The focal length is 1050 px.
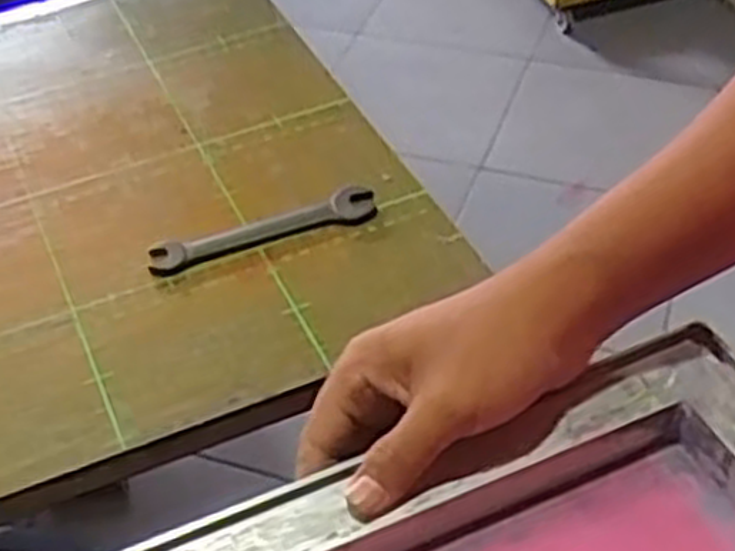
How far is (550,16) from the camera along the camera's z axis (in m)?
2.40

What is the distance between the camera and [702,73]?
222.5 cm

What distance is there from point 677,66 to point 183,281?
1.92 m

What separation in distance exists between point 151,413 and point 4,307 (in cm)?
11.4

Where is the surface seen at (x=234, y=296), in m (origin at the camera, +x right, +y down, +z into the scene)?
(-0.068, 0.011, 0.533)

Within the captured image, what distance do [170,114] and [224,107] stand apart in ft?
0.11

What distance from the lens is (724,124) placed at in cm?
41.8

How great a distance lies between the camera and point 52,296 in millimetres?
535

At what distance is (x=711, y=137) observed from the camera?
1.368ft

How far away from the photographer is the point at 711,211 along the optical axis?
41.2cm

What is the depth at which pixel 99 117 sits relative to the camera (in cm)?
64.5

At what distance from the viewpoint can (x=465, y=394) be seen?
1.297 ft

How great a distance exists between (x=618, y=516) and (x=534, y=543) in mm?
38

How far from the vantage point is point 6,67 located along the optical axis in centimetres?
69.5

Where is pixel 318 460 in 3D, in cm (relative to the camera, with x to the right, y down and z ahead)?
(-2.0, 7.6, 42.9)

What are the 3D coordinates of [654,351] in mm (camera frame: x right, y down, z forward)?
(123, 33, 457)

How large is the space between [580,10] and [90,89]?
6.065 ft
